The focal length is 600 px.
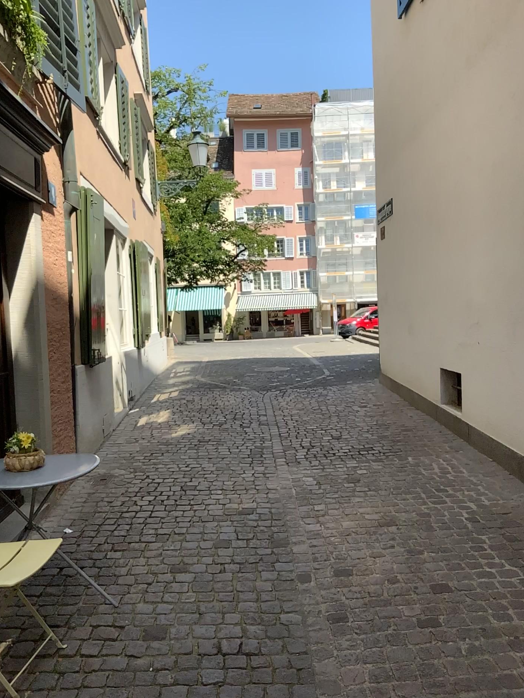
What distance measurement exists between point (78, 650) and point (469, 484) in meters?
2.80

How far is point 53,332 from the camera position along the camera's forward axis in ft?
14.2

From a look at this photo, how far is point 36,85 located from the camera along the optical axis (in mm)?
4135

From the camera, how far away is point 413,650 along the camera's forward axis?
2.38m

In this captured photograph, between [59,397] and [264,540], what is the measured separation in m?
1.88

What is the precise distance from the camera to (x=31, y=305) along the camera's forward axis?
4.07 metres

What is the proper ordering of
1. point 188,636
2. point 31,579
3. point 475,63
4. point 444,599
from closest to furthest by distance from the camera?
point 188,636 → point 444,599 → point 31,579 → point 475,63

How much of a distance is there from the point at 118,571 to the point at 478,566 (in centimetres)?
182

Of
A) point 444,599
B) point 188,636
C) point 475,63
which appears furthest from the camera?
point 475,63

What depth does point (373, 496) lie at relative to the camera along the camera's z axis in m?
4.10

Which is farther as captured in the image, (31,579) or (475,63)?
(475,63)

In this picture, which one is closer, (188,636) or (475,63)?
(188,636)

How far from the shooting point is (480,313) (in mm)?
4887

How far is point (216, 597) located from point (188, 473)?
6.55 feet

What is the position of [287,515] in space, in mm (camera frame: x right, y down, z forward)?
(160, 1068, 3859)

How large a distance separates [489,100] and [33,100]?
327cm

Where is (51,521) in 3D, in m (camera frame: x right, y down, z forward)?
(-1.31, 1.07, 3.73)

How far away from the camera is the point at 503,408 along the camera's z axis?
4.56m

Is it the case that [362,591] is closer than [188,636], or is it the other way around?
[188,636]

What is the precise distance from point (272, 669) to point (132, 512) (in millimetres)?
1840

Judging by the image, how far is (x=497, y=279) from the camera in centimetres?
460

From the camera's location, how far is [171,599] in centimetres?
283

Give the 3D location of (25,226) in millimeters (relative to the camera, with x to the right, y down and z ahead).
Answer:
(-1578, -819, 4009)
